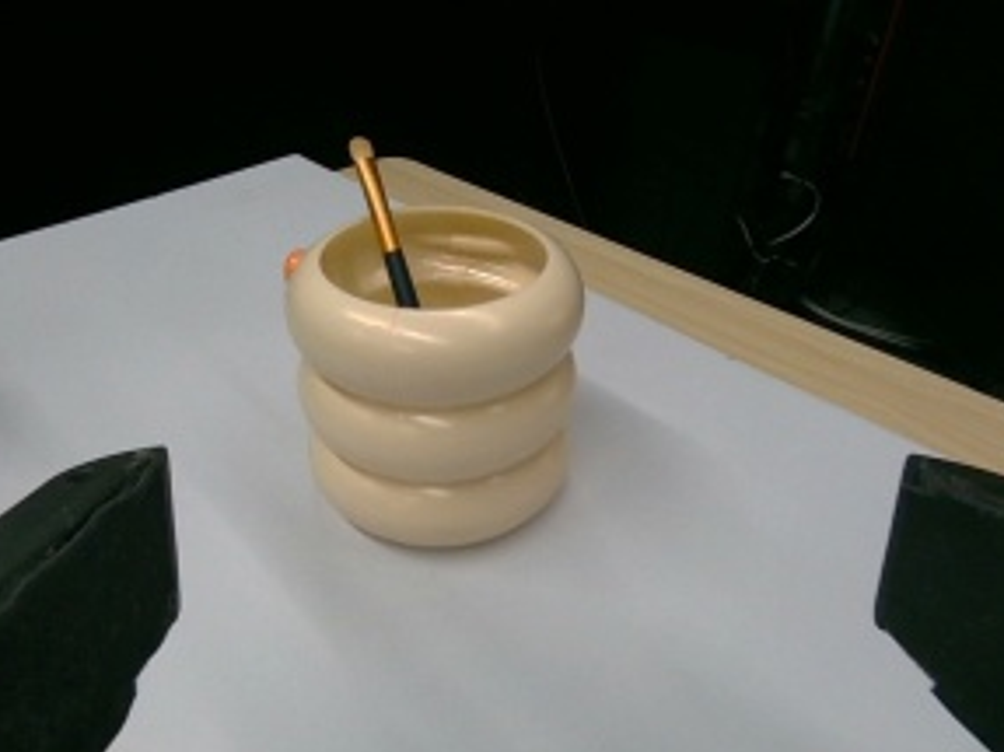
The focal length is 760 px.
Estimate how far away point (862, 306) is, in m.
1.60
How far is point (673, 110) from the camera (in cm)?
126.5
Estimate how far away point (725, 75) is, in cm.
119.1
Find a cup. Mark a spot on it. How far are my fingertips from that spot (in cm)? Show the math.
Where the fingertips would meet: pixel (510, 478), depth ≈ 11.2 cm
Cup: pixel (439, 379), depth ≈ 22.9 cm
Forward = object depth - fingertip depth = 22.9 - 11.2 = 11.7 cm
Right of the fingertips ≈ -1.2 cm
Down from the fingertips ≈ -2.1 cm
Distance = sqrt(forward^2 + right^2 + down^2) = sqrt(11.7^2 + (-1.2)^2 + (-2.1)^2) = 11.9 cm
